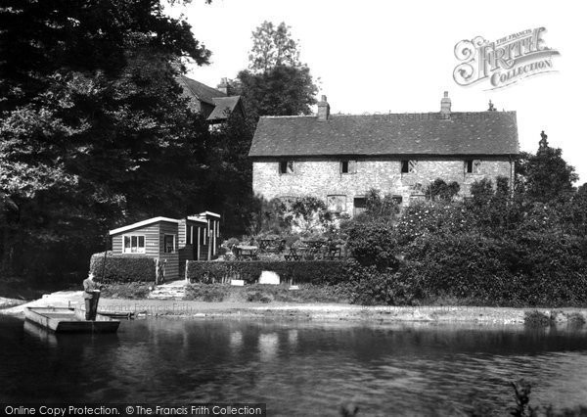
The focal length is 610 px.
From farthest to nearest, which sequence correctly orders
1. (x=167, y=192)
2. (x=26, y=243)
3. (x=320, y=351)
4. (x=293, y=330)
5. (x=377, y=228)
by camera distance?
(x=167, y=192), (x=26, y=243), (x=377, y=228), (x=293, y=330), (x=320, y=351)

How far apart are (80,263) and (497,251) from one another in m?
23.4

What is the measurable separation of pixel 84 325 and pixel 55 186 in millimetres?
11266

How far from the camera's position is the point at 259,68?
63250mm

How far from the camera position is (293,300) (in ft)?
88.4

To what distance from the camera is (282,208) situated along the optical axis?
4244 cm

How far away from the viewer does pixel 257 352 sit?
17.7 metres

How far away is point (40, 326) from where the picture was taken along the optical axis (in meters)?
21.8

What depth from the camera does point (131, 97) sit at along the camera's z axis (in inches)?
1449

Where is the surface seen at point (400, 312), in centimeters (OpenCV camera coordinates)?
(432, 420, 2478)

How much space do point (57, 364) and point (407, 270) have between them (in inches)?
602

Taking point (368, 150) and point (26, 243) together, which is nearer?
point (26, 243)

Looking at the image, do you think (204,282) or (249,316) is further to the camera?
(204,282)

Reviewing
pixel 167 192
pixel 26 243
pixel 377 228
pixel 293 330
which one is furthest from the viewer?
pixel 167 192

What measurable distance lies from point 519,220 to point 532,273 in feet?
11.5

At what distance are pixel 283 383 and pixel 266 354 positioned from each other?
128 inches

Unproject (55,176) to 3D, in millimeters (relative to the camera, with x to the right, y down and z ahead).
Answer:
(-11320, -1511, 29219)

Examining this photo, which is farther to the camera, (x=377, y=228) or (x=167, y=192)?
(x=167, y=192)

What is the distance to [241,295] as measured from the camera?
27.5m

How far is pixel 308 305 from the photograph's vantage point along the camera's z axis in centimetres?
2570

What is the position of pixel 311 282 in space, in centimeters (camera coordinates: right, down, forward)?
(82, 336, 2795)

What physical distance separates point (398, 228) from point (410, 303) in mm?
4961

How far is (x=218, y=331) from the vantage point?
21359 mm
